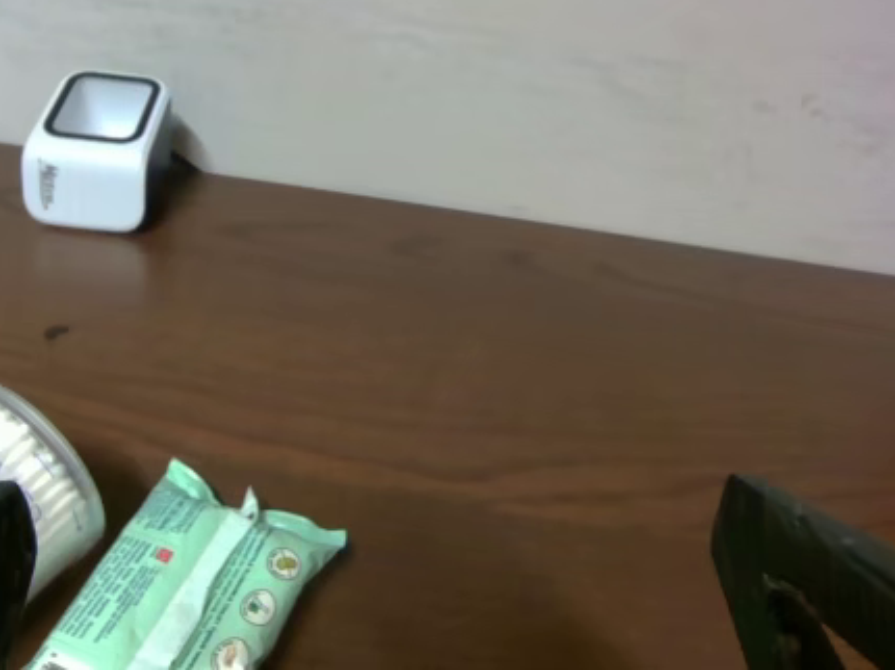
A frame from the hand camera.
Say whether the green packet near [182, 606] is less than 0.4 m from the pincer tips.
yes
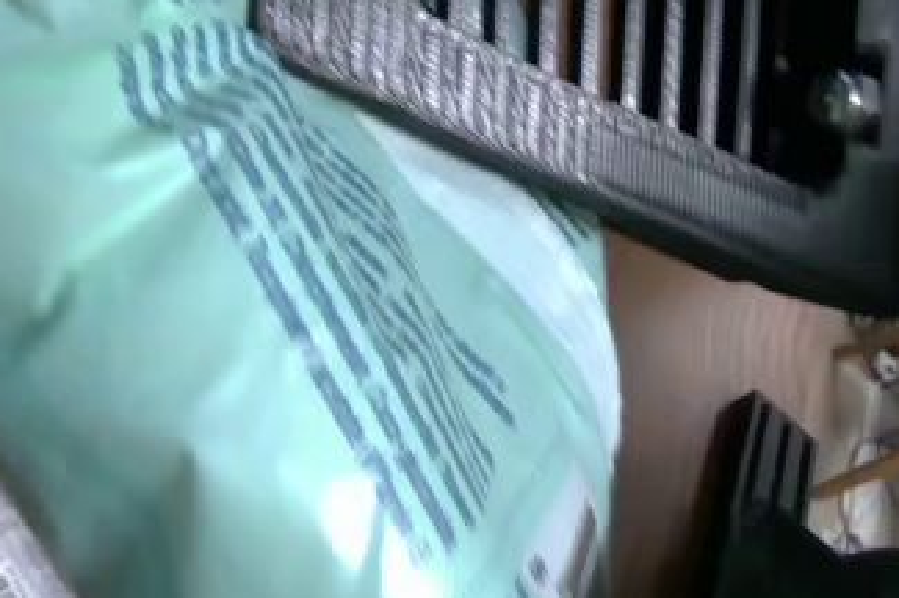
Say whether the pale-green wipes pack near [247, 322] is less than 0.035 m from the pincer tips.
no
